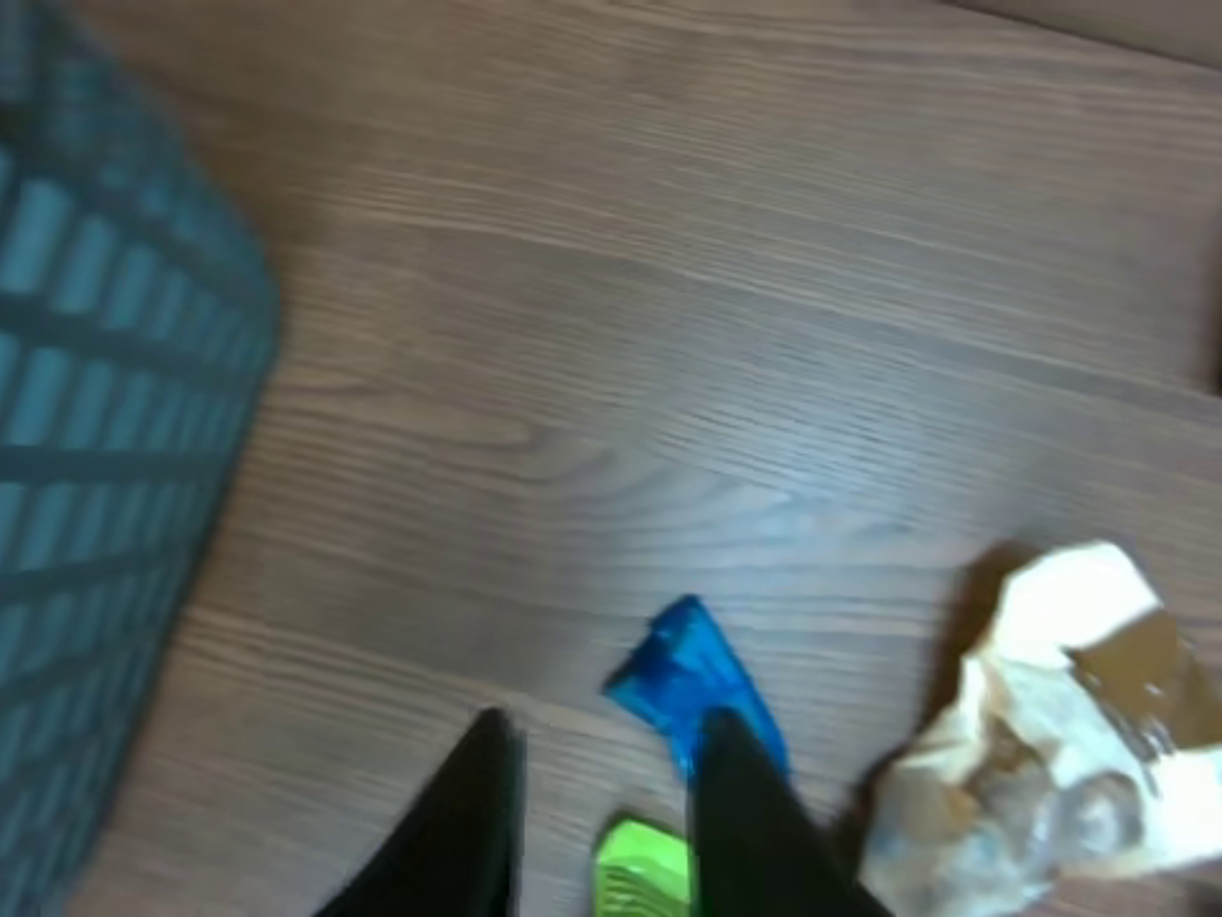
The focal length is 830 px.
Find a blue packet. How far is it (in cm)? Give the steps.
Location: (678, 678)
Opposite edges: (669, 746), (747, 673)
Span in the image = √((747 - 669)² + (746 - 673)²) = 107 px
Physical span ≈ 4.8 cm
Depth = focal length · physical span / span in the image = 830 · 4.8 / 107 = 37.2 cm
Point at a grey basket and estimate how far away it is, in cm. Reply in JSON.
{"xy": [26, 319], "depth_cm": 19.6}
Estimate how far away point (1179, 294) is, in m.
0.399
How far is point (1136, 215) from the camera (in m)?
0.402
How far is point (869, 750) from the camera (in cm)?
38.8
